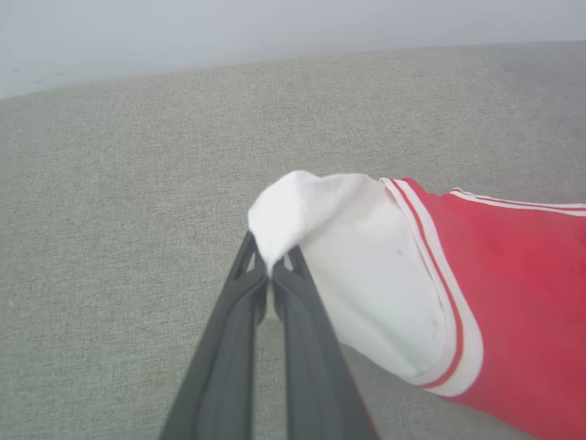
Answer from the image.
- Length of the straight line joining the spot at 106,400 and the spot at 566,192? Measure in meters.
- 0.382 meters.
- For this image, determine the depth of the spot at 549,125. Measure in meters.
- 0.300 meters.
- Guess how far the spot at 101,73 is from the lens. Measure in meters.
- 0.488 meters.
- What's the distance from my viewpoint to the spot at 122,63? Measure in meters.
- 0.484 meters.
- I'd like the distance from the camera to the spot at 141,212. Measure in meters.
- 0.234 meters.
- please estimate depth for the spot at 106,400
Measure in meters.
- 0.173 meters.
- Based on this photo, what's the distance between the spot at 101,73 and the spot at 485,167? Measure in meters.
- 0.590 meters.
